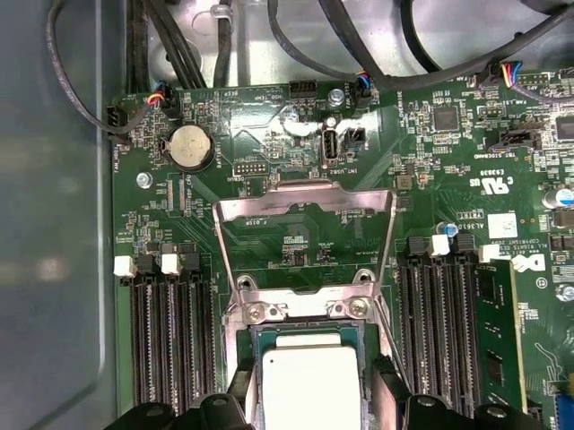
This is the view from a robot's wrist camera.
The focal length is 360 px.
Which one is deeper in the image, pixel (x=253, y=40) or pixel (x=551, y=272)? -> pixel (x=253, y=40)
How far does the coin battery at (x=190, y=147) lie from the point of view of this shot (centimetres)? Number only. -> 16.5
what depth is pixel (x=36, y=382) at
[centimetres] Number only. -> 11.9
What's the camera depth reading for pixel (x=291, y=307) (centimetres)? Number only. -> 15.8
So is pixel (x=425, y=259) further from the camera than 30 cm, would you say? -> no
